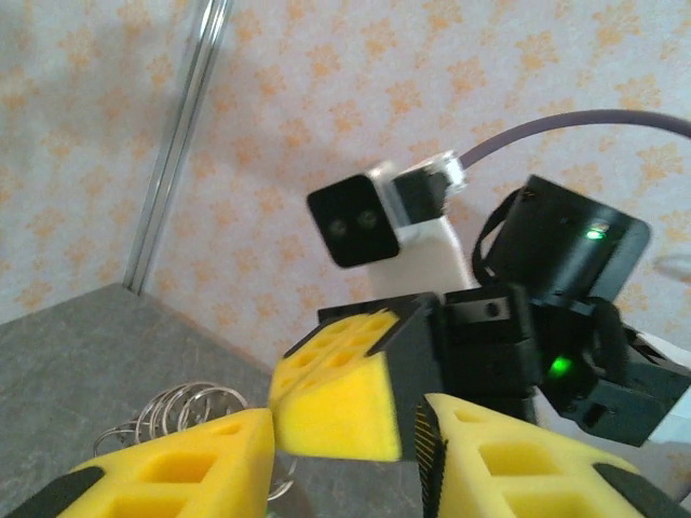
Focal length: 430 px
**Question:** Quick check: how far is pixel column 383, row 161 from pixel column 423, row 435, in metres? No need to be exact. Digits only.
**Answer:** 0.62

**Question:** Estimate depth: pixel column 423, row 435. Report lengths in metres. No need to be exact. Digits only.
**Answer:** 0.09

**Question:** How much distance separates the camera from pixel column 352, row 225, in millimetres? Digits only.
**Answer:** 196

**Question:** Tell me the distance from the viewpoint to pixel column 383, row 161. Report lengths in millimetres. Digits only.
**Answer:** 670

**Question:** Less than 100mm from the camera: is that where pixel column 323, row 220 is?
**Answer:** no

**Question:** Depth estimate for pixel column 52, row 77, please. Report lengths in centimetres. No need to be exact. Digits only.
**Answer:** 51

